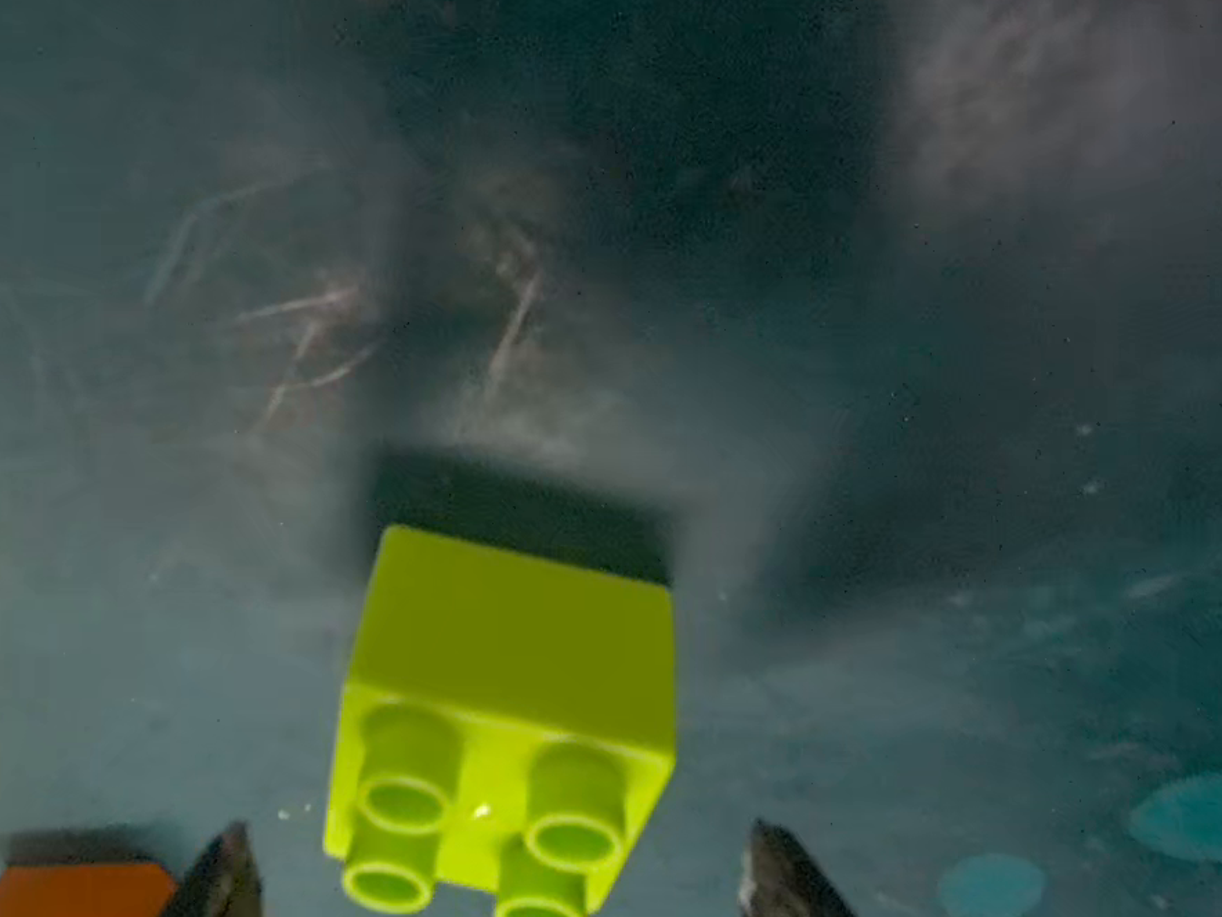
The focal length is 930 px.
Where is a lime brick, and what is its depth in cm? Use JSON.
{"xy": [505, 699], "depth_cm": 8.5}
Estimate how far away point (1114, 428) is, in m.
0.079
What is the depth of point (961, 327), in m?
0.076
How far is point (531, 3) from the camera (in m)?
0.066
